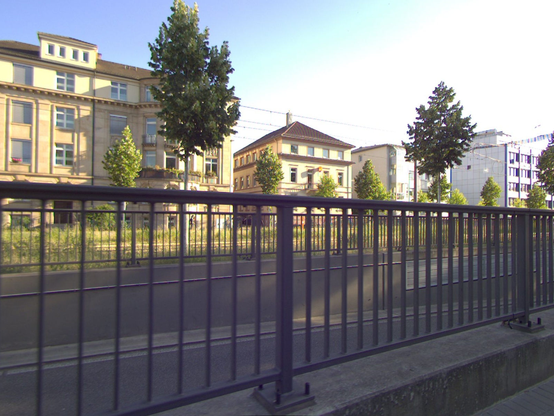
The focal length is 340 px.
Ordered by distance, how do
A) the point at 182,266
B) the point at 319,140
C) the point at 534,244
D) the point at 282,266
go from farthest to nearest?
the point at 319,140, the point at 282,266, the point at 182,266, the point at 534,244

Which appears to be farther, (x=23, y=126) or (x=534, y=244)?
(x=23, y=126)

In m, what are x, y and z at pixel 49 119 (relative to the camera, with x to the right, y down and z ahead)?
(-23.13, -8.60, 34.85)

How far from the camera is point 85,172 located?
119 feet

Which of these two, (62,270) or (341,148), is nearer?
(62,270)

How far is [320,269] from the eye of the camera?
27.2 ft

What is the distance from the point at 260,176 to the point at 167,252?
1821 cm

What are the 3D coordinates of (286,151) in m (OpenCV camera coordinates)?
(1.30, -7.64, 48.18)

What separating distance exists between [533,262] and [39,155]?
135 ft

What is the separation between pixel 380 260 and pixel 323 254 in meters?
1.93

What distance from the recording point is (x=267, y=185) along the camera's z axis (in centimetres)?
2485

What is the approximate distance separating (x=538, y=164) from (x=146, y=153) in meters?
35.6

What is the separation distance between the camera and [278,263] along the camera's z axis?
765cm

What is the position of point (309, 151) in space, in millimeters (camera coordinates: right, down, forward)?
(5393, -9046, 56808)

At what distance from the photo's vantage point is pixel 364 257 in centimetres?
890

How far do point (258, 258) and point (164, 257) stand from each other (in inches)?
77.9

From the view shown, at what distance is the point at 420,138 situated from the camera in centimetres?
1323

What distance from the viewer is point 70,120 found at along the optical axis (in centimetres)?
3617

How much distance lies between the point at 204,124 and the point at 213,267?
3012 millimetres

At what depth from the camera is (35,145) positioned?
1347 inches

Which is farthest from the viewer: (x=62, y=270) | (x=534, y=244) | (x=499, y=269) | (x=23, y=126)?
(x=23, y=126)

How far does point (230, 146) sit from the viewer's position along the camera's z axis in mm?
44636
